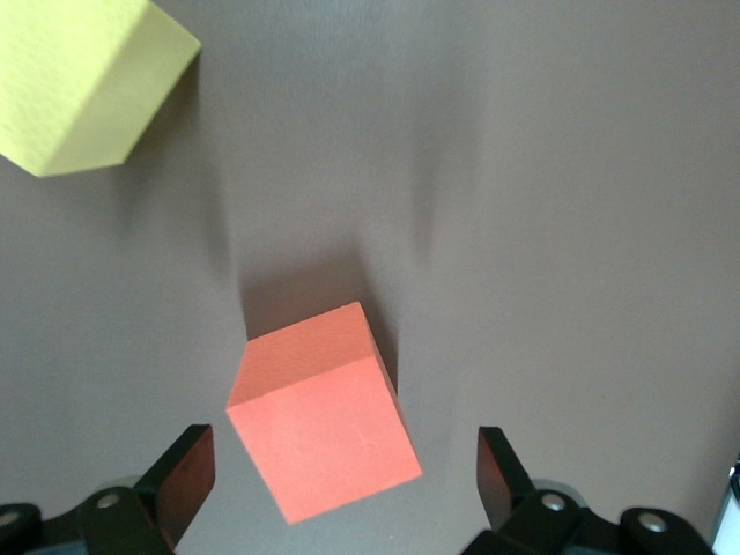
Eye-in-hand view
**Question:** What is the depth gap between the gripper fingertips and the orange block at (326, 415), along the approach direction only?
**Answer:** 0.9 cm

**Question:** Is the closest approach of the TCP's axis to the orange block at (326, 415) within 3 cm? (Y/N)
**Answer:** Y

